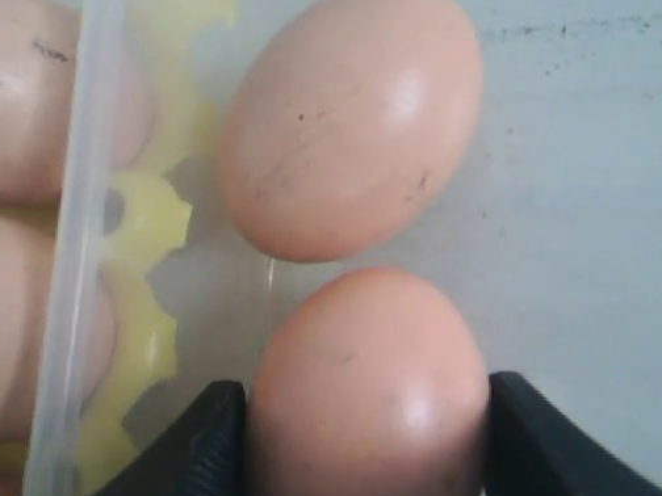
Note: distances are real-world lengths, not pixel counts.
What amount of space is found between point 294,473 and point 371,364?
1.9 cm

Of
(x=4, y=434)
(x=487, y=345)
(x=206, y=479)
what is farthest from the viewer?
(x=487, y=345)

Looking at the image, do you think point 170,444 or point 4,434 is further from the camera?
point 4,434

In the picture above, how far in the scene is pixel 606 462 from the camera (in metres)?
0.08

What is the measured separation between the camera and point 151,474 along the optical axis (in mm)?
86

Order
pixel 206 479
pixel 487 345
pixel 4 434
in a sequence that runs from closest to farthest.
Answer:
pixel 206 479 < pixel 4 434 < pixel 487 345

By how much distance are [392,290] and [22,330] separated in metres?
0.06

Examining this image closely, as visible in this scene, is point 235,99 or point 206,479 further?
point 235,99

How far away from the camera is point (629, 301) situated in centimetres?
12.6

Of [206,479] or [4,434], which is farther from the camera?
[4,434]

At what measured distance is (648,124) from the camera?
0.13 meters

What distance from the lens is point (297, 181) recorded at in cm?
10.5

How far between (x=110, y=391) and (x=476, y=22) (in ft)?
0.35

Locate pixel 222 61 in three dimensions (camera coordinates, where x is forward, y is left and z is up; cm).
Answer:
(13.8, 2.3, 4.0)

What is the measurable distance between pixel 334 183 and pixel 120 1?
47 millimetres

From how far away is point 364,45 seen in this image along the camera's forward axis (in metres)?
0.11

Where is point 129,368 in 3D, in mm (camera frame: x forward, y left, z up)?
(121, 37, -22)

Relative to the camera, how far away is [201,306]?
0.14m

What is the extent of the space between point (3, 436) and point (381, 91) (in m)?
0.09

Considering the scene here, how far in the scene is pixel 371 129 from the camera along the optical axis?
105 millimetres

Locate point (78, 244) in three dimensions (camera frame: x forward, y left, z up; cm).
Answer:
(10.1, 3.9, 0.1)

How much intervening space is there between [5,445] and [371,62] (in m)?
0.10

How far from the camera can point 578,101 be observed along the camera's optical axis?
132 millimetres
